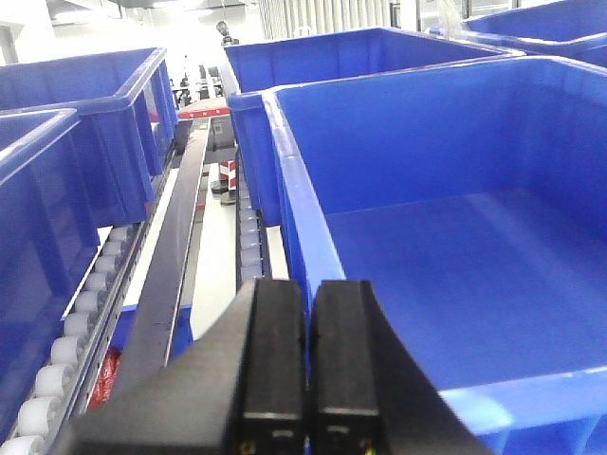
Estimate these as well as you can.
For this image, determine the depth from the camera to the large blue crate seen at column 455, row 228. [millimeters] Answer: 523 mm.
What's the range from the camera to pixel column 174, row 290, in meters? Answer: It's 0.454 m away.
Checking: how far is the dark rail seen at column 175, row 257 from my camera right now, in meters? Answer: Roughly 0.512 m from the viewpoint.
